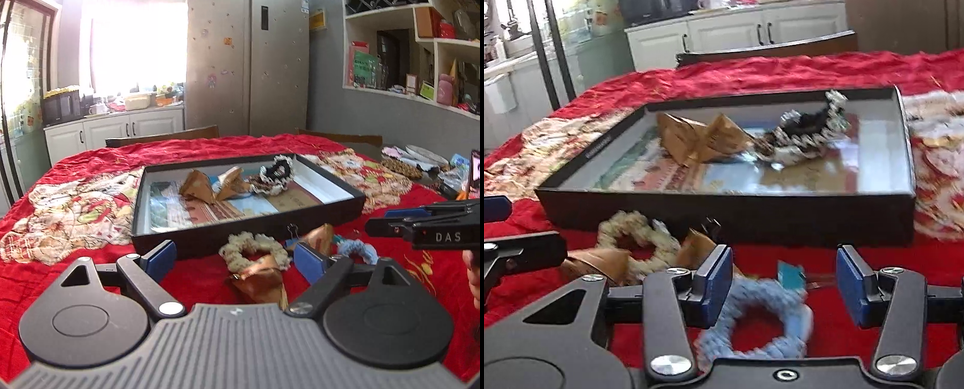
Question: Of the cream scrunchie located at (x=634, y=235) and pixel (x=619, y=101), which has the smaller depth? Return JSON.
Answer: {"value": "cream scrunchie located at (x=634, y=235)"}

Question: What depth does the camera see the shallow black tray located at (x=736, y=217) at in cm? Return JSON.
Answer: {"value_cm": 26.0}

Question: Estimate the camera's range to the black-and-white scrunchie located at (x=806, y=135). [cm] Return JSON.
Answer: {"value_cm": 33.4}

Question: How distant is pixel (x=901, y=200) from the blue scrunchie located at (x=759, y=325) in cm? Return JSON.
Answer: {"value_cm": 11.1}

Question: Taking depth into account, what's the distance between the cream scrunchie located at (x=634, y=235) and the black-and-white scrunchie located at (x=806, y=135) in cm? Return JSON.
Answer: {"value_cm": 17.2}

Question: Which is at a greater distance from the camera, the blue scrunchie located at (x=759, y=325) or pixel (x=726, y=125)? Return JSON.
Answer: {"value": "pixel (x=726, y=125)"}

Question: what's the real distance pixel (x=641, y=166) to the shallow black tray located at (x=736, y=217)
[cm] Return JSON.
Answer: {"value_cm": 18.1}

